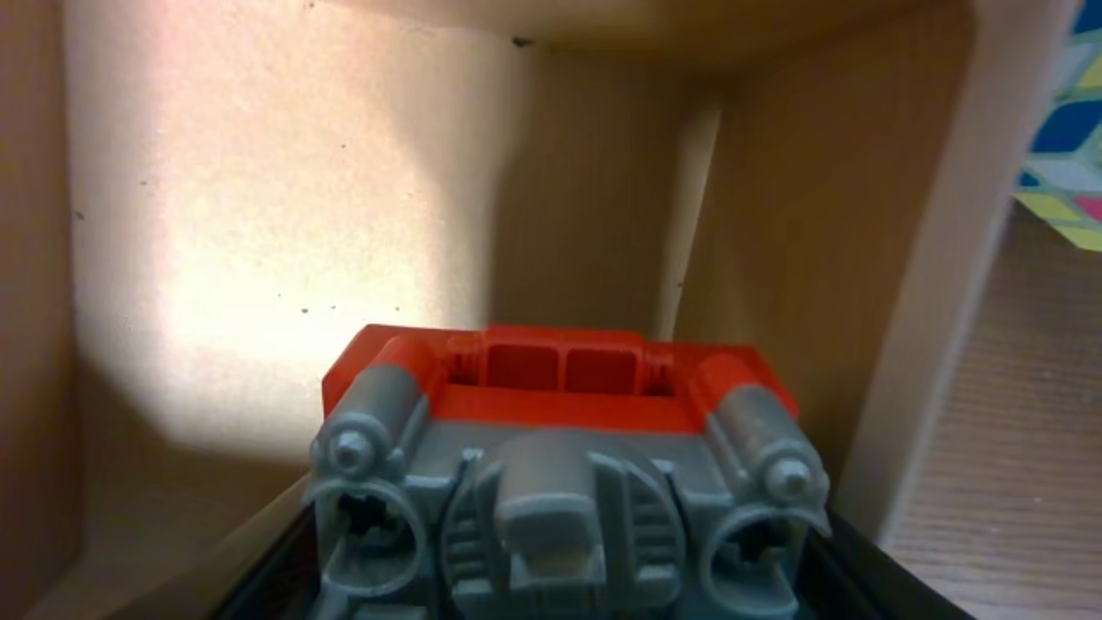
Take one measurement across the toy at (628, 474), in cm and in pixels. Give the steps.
Real size ≈ 6.1 cm
Edges: (312, 471), (827, 477)
Size in the image = √((827 - 312)² + (477 - 471)²) = 515 px
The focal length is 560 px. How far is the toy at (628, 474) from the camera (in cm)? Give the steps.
Depth = focal length · real size / size in the image = 560 · 6.1 / 515 = 6.6 cm
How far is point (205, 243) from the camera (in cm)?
15.9
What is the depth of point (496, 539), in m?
0.065
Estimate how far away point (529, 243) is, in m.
0.168
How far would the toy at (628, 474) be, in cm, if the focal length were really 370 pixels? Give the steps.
Depth = focal length · real size / size in the image = 370 · 6.1 / 515 = 4.4 cm
